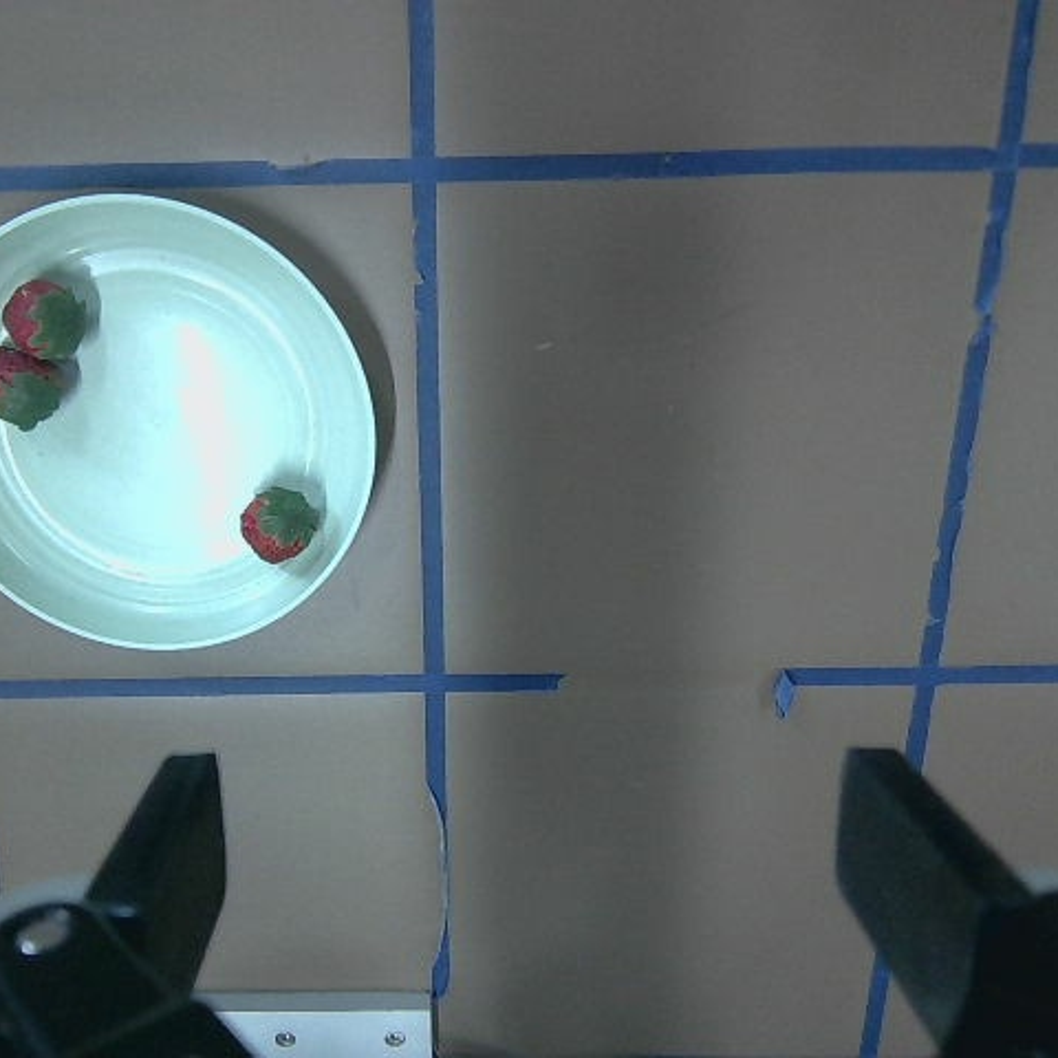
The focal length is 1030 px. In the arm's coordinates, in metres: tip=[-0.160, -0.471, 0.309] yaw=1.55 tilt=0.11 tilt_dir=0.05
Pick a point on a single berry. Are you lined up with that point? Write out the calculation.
Single berry: at (276, 525)
Where the gripper would land: (489, 397)
Offset right in the picture: about -0.091 m
Offset up in the picture: about -0.047 m
Picture right, in the arm's axes = (cos(yaw), sin(yaw)) = (cos(1.55), sin(1.55)) = (0.021, 1.000)
Picture up, in the arm's axes = (-sin(yaw), cos(yaw)) = (-1.000, 0.021)
Move = offset right * picture right + offset up * picture up = -0.091 * (0.021, 1.000) + (-0.047) * (-1.000, 0.021) = (0.045, -0.092) m
New position = tip + move = (-0.160, -0.471) + (0.045, -0.092) = (-0.115, -0.563) m
Length of the move = sqrt(0.045^2 + (-0.092)^2) = 0.102 m
Lined up (within 0.02 m)? 0.102 >= 0.02, so no
